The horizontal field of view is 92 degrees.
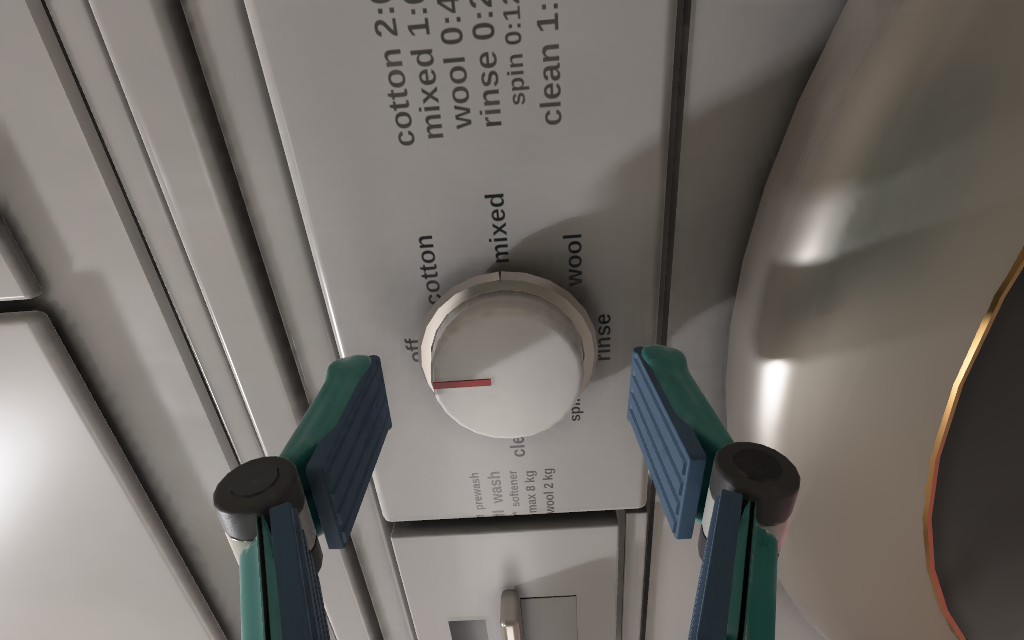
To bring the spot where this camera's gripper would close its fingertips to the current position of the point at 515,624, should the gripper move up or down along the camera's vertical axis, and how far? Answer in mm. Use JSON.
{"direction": "down", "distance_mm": 101}

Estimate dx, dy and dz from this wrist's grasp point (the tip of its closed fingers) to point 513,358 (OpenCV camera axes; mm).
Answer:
(2, -12, 8)

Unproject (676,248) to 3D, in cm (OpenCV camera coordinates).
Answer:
(5.1, -2.2, 15.3)

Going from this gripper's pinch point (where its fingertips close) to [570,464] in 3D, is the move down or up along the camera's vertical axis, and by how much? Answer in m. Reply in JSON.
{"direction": "down", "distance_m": 0.031}

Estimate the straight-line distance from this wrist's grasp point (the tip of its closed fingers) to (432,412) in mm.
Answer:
52

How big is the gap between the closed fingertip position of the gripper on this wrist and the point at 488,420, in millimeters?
20

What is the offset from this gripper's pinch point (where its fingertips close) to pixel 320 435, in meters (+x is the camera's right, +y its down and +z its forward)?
(-0.040, 0.002, -0.028)

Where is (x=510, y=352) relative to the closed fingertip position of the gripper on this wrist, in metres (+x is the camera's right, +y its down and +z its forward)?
(0.001, -0.014, 0.007)

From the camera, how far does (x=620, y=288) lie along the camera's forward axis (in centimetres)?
15.6

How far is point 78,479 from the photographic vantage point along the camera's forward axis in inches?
7.25

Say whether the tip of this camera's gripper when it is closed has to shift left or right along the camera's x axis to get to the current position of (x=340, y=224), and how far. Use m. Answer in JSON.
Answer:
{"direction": "left", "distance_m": 0.049}

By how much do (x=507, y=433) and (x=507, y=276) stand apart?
49 mm

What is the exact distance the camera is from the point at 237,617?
0.773 ft

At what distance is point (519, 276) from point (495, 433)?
0.162ft

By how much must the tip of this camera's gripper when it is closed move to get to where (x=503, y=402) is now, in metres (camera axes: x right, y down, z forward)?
(-0.001, 0.001, 0.014)

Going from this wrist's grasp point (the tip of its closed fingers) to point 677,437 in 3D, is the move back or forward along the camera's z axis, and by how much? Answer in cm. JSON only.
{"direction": "back", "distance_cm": 3.0}

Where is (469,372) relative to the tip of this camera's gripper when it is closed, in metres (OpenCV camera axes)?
(-0.011, -0.008, 0.010)

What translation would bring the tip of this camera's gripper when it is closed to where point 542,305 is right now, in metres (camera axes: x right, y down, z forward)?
(0.010, -0.027, 0.008)

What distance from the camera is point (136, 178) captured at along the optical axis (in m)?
0.15

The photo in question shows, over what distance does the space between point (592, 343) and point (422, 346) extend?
52mm
